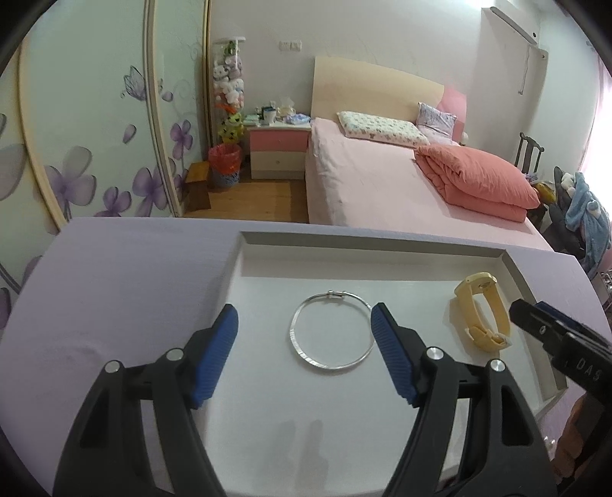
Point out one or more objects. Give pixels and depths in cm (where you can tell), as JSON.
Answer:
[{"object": "lilac-covered table", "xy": [134, 275], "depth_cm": 19.9}, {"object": "red bin", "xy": [225, 163], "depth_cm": 157.2}, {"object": "pink bed", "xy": [383, 184], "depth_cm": 102.5}, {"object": "nightstand", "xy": [277, 153], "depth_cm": 168.1}, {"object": "shallow white tray", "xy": [268, 268], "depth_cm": 21.7}, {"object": "flowered sliding wardrobe", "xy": [96, 134]}]

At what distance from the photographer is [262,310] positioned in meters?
0.188

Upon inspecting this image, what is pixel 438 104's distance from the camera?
62.07 inches

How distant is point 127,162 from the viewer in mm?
819

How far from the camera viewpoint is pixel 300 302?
19.7 centimetres

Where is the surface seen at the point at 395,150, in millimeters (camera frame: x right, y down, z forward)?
(598, -656, 1383)

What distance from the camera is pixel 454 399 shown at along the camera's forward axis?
51mm

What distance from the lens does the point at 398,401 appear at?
13.7cm

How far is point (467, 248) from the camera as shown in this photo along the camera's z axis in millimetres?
227

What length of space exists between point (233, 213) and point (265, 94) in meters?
1.066

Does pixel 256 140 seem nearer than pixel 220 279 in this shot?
No

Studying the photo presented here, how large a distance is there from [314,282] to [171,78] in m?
1.550

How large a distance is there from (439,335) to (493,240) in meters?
0.991

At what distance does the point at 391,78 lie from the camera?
147.6 centimetres

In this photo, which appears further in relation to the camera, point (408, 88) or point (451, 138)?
point (451, 138)

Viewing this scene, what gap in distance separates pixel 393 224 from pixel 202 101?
1.752 m

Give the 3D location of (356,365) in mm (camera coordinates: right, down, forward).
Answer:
(39, 87, 158)

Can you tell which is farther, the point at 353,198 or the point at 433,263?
the point at 353,198
